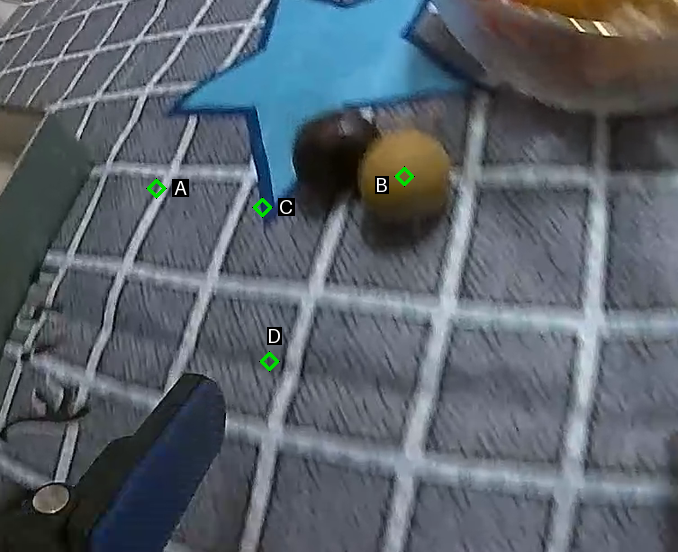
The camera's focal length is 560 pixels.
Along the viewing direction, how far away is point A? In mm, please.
around 209 mm
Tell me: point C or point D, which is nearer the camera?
point D
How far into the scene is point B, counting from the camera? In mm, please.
around 147 mm
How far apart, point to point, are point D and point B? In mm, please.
around 65 mm
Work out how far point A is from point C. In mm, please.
around 53 mm
